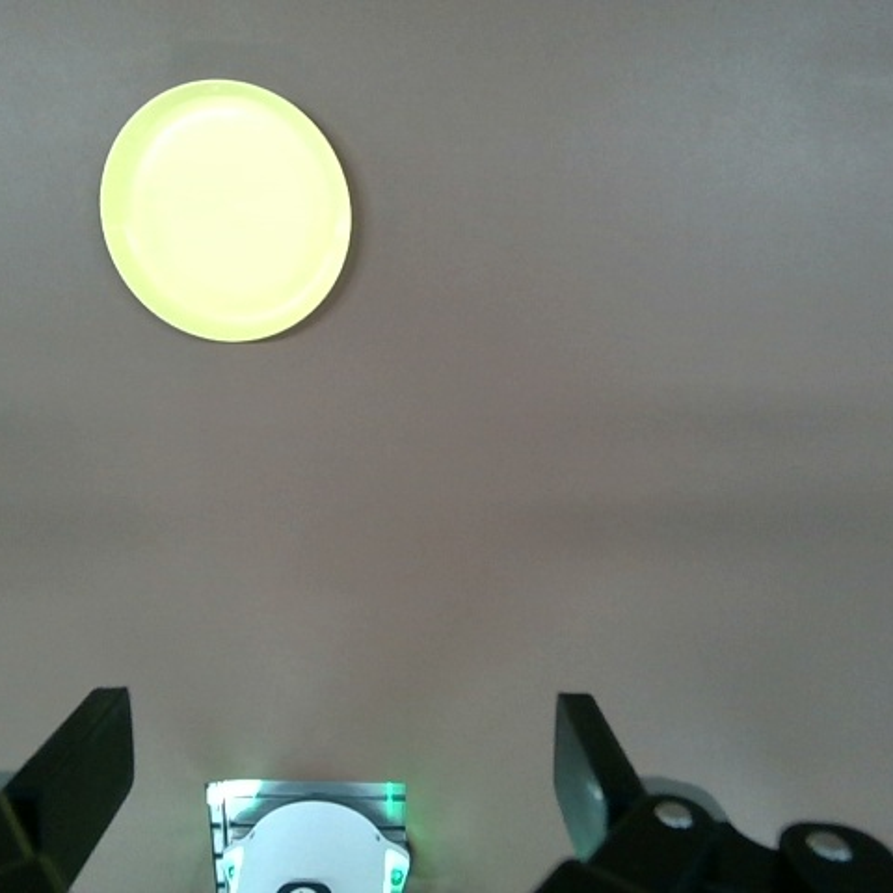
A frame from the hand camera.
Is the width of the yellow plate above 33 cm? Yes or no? No.
